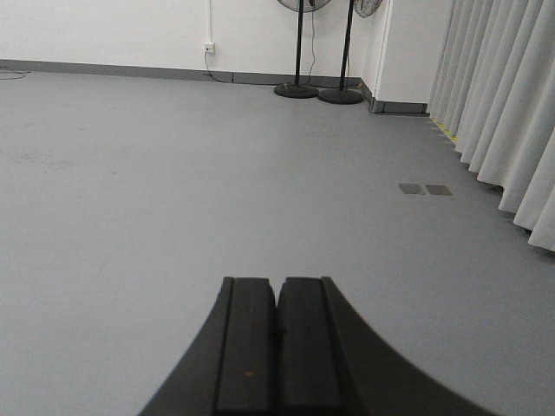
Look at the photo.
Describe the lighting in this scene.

Bright, even indoor lighting

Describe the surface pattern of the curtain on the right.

The curtain has regular vertical pleats running down its length.

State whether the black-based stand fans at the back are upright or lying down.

Upright

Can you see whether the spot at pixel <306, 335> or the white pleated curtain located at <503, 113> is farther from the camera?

the white pleated curtain located at <503, 113>

